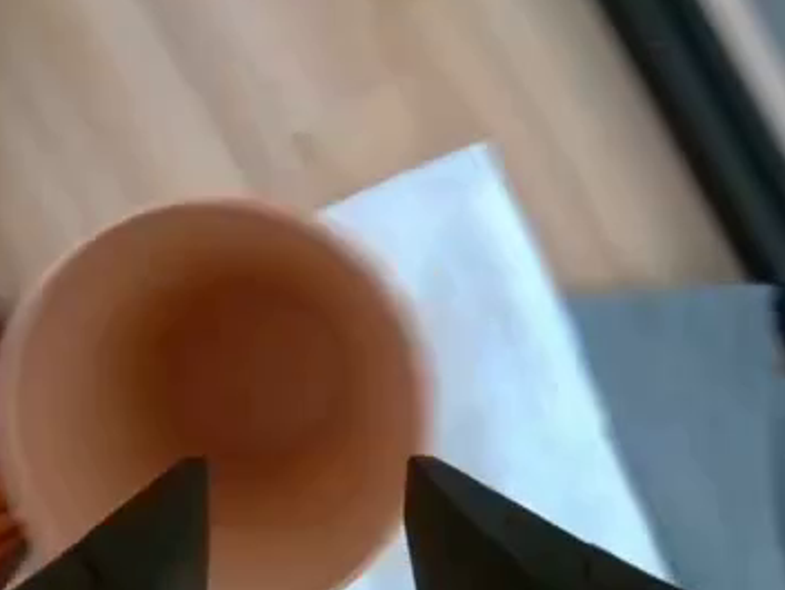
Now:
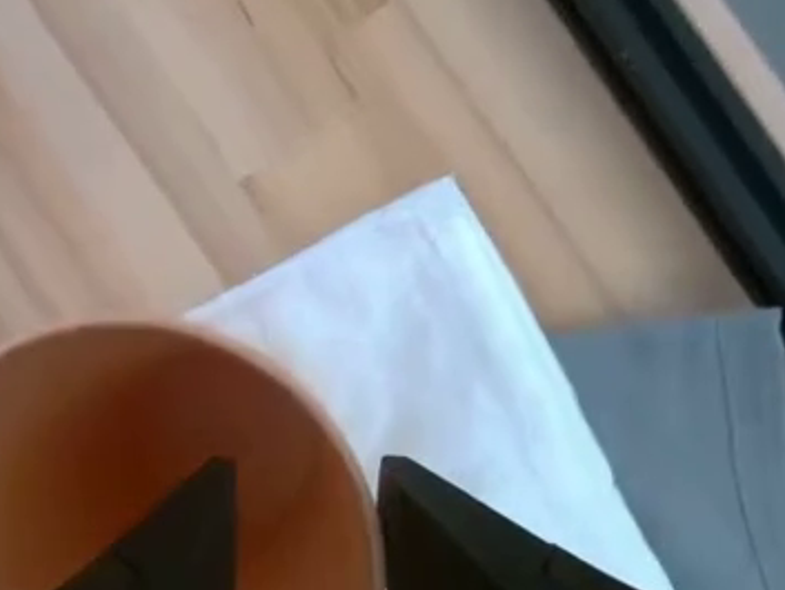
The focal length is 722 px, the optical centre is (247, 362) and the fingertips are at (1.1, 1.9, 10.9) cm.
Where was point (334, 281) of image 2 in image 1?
[372, 227]
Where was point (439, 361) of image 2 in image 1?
[462, 306]
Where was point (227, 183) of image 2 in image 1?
[282, 137]
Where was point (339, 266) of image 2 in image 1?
[377, 214]
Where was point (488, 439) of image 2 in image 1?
[500, 380]
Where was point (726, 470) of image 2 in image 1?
[710, 433]
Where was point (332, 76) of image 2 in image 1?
[388, 45]
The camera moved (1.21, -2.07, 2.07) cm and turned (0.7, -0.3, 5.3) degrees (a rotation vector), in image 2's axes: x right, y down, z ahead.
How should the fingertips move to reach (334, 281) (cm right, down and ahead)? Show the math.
In image 1: (372, 227)
Lens distortion: small
Without the rotation = (372, 227) rotated by (-0.7, 0.3, -5.3) degrees = (363, 225)
Parallax in y = 225 − 281 = -56 px
Pixels from centre = 225 − 362 = -137 px
Depth = (focal length × move down − pixels from centre × move ahead) / parallax = (722 × (-2.07) − (-137) × 2.07) / (-56) = (-1494.54 − (-283.59)) / (-56) = -1210.95 / (-56) = 21.6 cm
Right of the camera = (x − centre x) × depth / focal length = (334 − 247) × 21.6 / 722 = 2.6 cm
Down from the camera = (y − centre y) × depth / focal length = (281 − 362) × 21.6 / 722 = -2.4 cm
Offset = (right, down, depth) − fingertips = (2.6, -2.4, 21.6) − (1.1, 1.9, 10.9) = (1.5, -4.3, 10.7) cm
Would the fingertips close on that exact spot? no
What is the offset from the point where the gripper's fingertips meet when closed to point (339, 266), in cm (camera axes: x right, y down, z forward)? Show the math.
In image 1: (377, 214)
Lens distortion: small
Without the rotation = (377, 214) rotated by (-0.7, 0.3, -5.3) degrees = (367, 212)
Parallax in y = 212 − 266 = -54 px
Pixels from centre = 212 − 362 = -150 px
Depth = (focal length × move down − pixels from centre × move ahead) / parallax = (722 × (-2.07) − (-150) × 2.07) / (-54) = (-1494.54 − (-310.5)) / (-54) = -1184.04 / (-54) = 21.9 cm
Right of the camera = (x − centre x) × depth / focal length = (339 − 247) × 21.9 / 722 = 2.8 cm
Down from the camera = (y − centre y) × depth / focal length = (266 − 362) × 21.9 / 722 = -2.9 cm
Offset = (right, down, depth) − fingertips = (2.8, -2.9, 21.9) − (1.1, 1.9, 10.9) = (1.7, -4.8, 11.0) cm
Would the fingertips close on that exact spot? no
